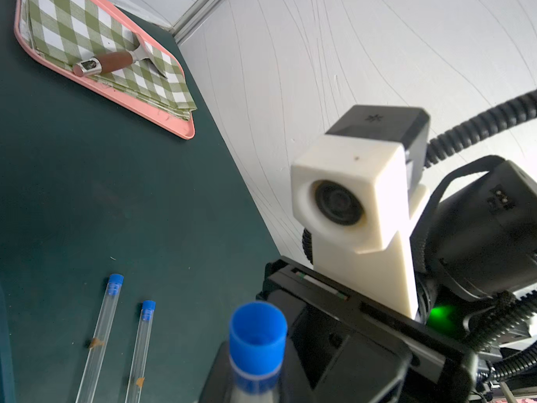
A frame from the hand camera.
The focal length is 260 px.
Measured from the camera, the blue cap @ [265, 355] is 6.5 centimetres away.
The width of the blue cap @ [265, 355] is 1.4 centimetres.
